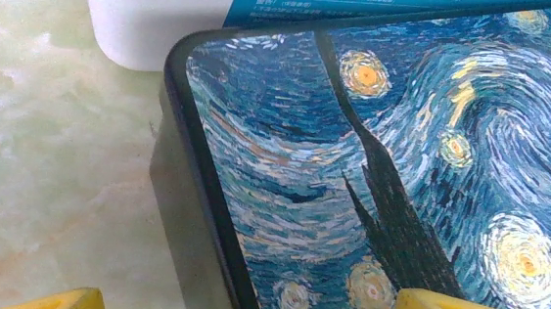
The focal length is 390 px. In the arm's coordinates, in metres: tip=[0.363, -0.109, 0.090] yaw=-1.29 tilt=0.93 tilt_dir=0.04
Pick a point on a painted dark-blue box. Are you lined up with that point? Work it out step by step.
Painted dark-blue box: at (371, 175)
Going straight down, the gripper lands at: (248, 284)
Offset right in the image ≈ 0.034 m
Offset up in the image ≈ 0.030 m
Image right, in the arm's axes = (cos(yaw), sin(yaw)) = (cos(-1.29), sin(-1.29)) = (0.277, -0.961)
Image up, in the arm's axes = (-sin(yaw), cos(yaw)) = (0.961, 0.277)
Move = offset right * image right + offset up * image up = 0.034 * (0.277, -0.961) + 0.030 * (0.961, 0.277) = (0.038, -0.024) m
Goal = tip + move = (0.363, -0.109) + (0.038, -0.024) = (0.401, -0.133) m
Distance to move = sqrt(0.038^2 + (-0.024)^2) = 0.045 m
Lined up (within 0.02 m)? 0.045 >= 0.02, so no
